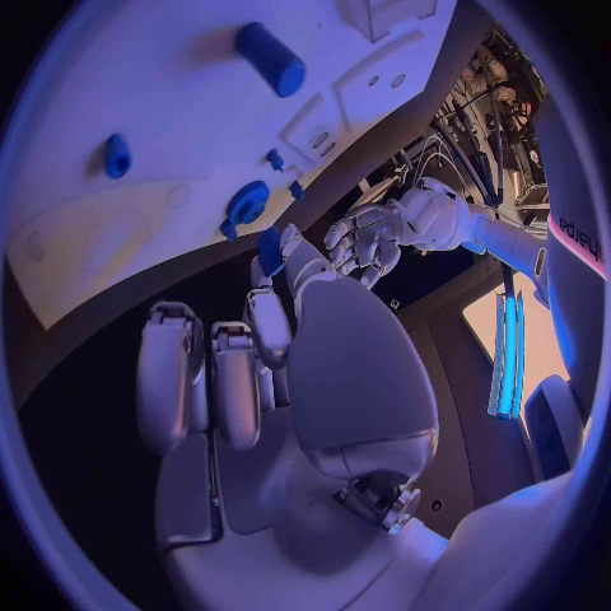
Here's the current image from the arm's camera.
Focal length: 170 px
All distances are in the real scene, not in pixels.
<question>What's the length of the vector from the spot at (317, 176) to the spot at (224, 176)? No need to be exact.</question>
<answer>roughly 224 mm</answer>
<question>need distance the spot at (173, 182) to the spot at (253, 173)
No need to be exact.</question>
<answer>roughly 95 mm</answer>
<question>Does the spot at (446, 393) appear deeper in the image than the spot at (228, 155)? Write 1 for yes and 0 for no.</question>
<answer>1</answer>
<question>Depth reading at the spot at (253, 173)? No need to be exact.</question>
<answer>roughly 170 mm</answer>
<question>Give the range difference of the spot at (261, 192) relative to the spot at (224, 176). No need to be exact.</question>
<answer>roughly 55 mm</answer>
